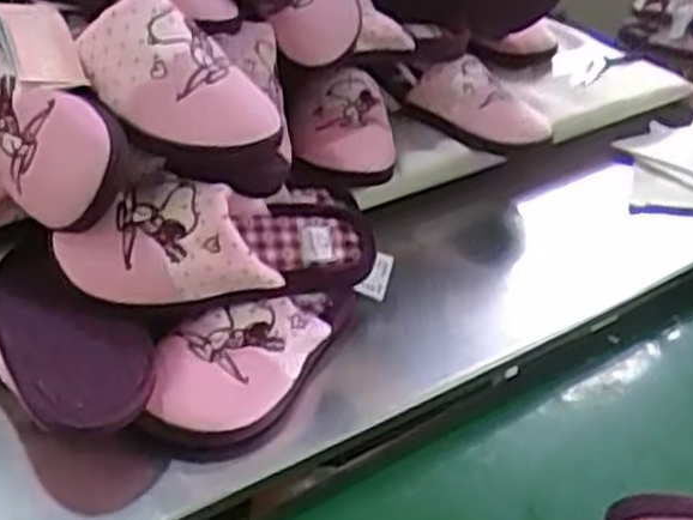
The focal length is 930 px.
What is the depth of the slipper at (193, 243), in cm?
70.1
